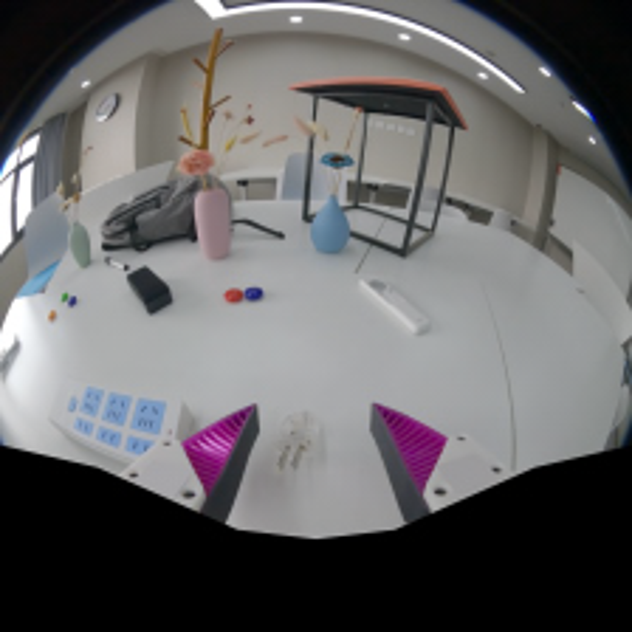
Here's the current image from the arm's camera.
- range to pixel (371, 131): 2.059 m
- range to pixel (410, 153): 2.228 m
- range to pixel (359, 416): 0.243 m
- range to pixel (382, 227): 0.767 m
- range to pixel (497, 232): 1.153 m
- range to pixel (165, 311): 0.352 m
